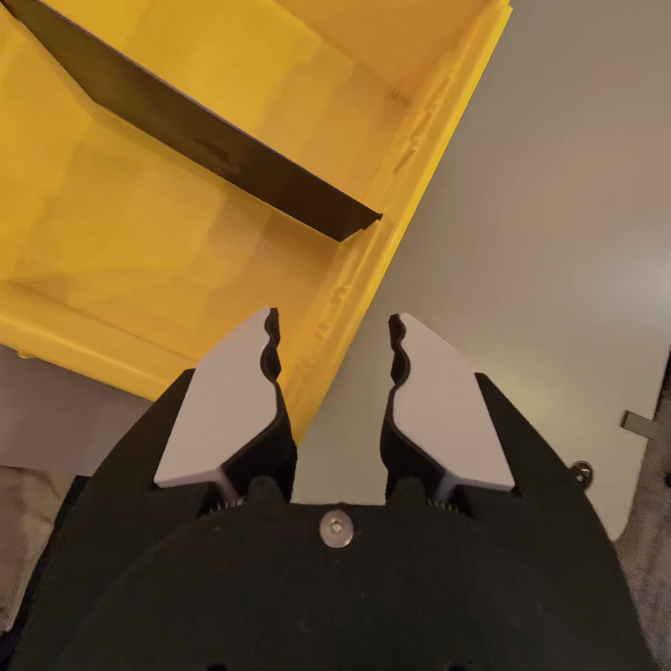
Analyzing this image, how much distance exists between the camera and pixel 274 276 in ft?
0.71

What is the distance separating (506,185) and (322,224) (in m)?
0.18

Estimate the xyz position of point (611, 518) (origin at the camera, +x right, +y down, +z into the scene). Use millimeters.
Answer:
(289, 191, 295)

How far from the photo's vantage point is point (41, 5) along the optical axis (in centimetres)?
11.7

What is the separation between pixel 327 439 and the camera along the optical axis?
233mm

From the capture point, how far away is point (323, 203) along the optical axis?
17.3cm

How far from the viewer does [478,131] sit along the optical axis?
245mm

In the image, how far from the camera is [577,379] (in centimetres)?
27.8

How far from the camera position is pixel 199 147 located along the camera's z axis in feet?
0.58

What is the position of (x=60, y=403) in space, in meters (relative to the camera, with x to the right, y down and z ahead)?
(-0.191, 0.047, 0.196)

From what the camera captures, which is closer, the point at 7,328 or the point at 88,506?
the point at 88,506

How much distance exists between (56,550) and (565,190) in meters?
0.38

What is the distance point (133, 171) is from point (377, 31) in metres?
0.19

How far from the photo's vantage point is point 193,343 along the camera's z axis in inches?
8.25

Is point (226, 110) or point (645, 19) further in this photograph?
point (645, 19)

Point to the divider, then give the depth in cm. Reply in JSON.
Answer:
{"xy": [203, 145], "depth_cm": 17.2}

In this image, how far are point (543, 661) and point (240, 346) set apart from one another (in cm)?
9.5

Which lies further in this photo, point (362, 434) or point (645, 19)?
point (645, 19)
